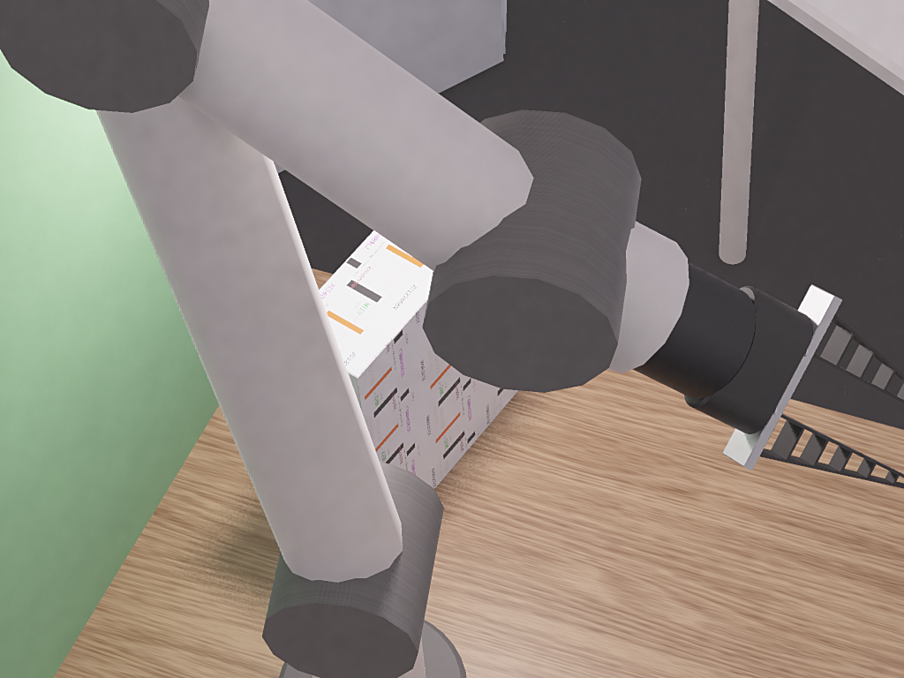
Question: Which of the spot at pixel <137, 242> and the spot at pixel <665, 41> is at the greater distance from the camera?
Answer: The spot at pixel <665, 41>, it's more distant.

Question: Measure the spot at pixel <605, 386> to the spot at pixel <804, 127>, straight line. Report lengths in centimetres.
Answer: Around 111 cm, point to point.

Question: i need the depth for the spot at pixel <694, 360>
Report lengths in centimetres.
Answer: The camera is 144 cm from the spot at pixel <694, 360>.

